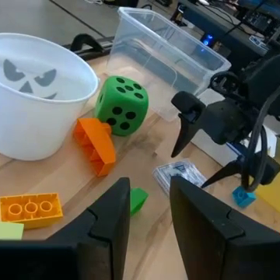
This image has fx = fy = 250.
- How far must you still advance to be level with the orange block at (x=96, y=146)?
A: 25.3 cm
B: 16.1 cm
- A
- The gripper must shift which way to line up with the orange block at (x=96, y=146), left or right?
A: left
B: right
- A
